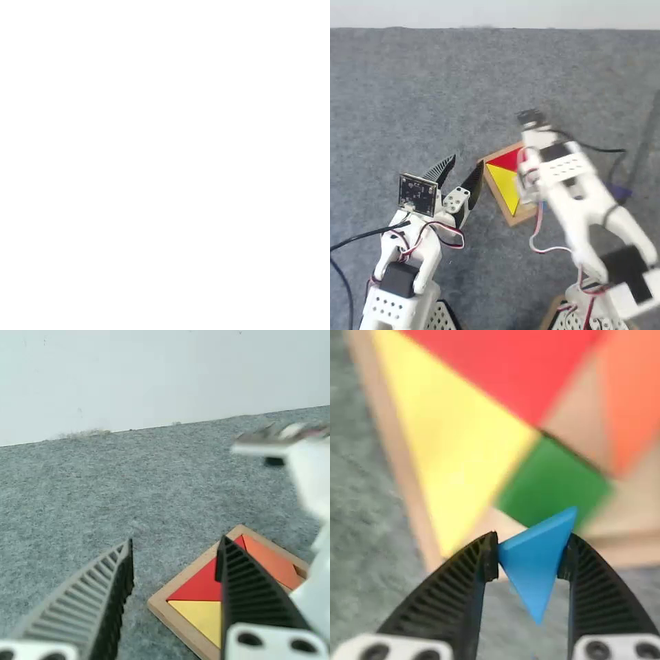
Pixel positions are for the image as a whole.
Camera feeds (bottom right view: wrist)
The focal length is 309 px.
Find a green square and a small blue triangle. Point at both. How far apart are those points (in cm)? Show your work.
Green square: pixel (555, 478), depth ~ 13.3 cm
Small blue triangle: pixel (534, 568), depth ~ 12.1 cm
Difference across the image ~ 3.7 cm
Depth difference = 13.3 - 12.1 = 1.2 cm
Total distance = sqrt(difference across the image**2 + depth difference**2) = sqrt(3.7**2 + 1.2**2) = 3.9 cm
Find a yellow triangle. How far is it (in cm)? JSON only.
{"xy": [454, 454], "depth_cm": 13.3}
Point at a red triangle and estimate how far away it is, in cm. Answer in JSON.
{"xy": [509, 364], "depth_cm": 11.9}
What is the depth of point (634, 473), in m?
0.134
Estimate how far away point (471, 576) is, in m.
0.101
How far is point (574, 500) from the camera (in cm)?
13.7
